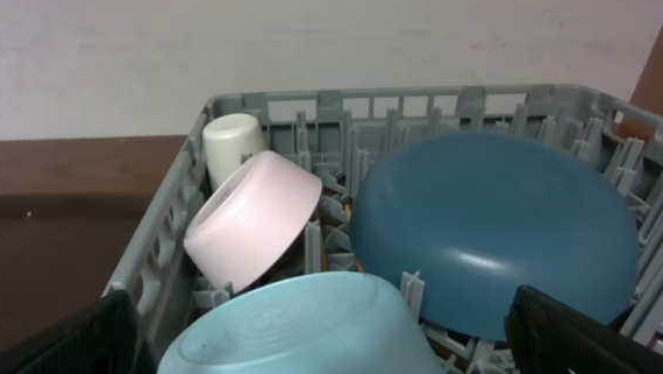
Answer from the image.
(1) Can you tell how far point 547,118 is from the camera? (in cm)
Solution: 49.9 centimetres.
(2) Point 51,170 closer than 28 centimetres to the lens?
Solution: No.
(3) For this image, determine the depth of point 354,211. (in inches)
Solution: 11.8 inches.
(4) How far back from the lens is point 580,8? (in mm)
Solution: 561 millimetres.
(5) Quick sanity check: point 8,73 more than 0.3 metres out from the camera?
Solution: Yes.
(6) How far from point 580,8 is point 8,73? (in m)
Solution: 0.857 metres.
